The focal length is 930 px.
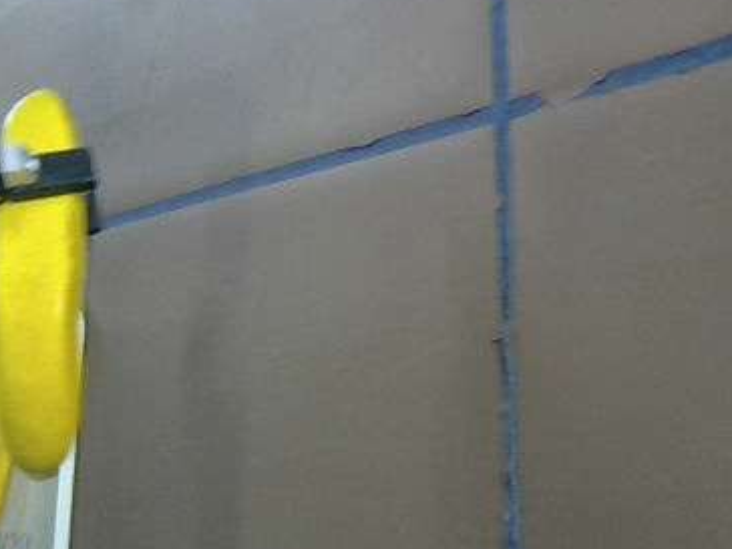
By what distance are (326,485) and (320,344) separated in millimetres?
76

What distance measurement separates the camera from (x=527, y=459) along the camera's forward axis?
0.426 meters

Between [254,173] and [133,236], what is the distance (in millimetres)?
140

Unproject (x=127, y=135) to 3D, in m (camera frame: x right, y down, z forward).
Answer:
(-0.181, -0.106, 0.713)

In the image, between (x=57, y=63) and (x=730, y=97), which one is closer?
(x=730, y=97)

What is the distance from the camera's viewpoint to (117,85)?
0.732 m

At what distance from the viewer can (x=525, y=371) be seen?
1.413ft

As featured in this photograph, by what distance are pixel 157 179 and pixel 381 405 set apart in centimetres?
27.6

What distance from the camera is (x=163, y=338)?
0.645 meters

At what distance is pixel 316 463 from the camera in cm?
52.4

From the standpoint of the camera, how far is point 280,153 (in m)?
0.578

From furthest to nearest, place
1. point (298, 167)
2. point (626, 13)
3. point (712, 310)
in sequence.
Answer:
point (298, 167), point (626, 13), point (712, 310)

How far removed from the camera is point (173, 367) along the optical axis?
0.633 metres

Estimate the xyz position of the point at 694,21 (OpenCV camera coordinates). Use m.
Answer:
(0.141, -0.108, 0.385)

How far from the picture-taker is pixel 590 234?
413 millimetres

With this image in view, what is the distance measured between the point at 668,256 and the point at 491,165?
0.107 metres

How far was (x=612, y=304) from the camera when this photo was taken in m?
0.402

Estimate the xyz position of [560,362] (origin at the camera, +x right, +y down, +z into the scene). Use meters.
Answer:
(0.087, 0.040, 0.418)

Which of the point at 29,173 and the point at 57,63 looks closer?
the point at 29,173

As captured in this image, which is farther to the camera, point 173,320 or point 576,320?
point 173,320

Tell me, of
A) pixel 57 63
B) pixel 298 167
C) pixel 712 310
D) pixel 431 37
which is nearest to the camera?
pixel 712 310

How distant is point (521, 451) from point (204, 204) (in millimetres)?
299

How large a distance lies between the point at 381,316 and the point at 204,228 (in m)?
0.180
